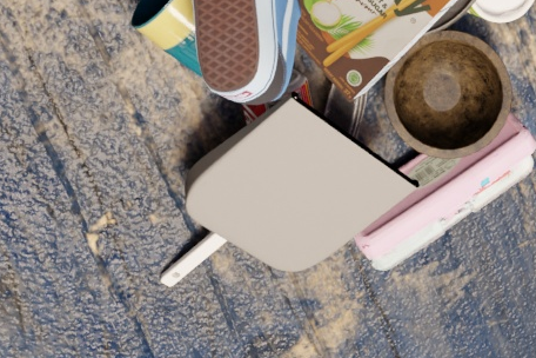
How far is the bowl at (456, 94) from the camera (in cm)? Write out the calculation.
Edge pixels: (384, 95), (512, 95)
True size: about 12.4 cm
Size in the image = 512 - 384 = 128 px
Focal length: about 1080 px
Depth = focal length * true size / size in the image = 1080 * 12.4 / 128 = 104.6 cm
